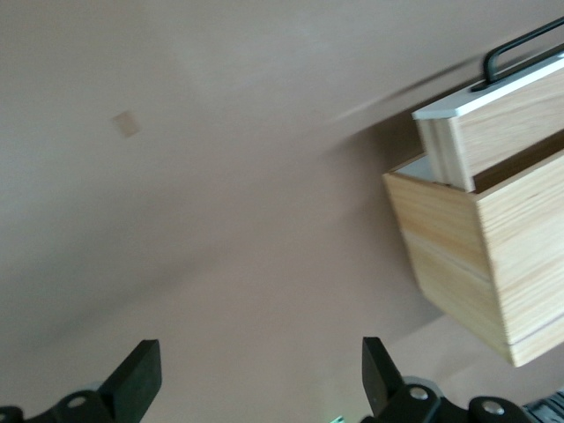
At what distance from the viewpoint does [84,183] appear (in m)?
0.455

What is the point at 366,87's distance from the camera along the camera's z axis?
0.510m

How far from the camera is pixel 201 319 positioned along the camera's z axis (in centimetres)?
54.7

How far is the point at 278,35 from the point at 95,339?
1.701 ft

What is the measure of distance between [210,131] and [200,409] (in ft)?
1.547

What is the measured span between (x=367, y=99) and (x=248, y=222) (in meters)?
0.260

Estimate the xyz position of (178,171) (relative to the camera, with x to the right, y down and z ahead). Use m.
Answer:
(-0.149, -0.062, 0.479)

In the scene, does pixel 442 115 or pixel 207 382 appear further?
pixel 207 382

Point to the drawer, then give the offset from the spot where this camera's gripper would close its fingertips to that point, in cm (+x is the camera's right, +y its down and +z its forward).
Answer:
(493, 115), offset (25.4, -17.9, 23.2)

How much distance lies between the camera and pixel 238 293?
54.9 centimetres

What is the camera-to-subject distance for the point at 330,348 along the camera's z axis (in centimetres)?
62.1

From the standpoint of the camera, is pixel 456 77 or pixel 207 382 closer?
pixel 456 77

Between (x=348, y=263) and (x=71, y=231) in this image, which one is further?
(x=348, y=263)

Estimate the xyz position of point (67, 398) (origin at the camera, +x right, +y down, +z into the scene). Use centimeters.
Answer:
(-6.6, 5.5, 10.2)

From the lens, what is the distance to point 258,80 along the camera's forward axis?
1.549 ft

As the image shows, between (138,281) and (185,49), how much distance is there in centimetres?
33.3

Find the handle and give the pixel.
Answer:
[519,49]

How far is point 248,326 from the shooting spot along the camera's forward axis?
57.0 cm

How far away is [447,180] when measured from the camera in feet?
1.390
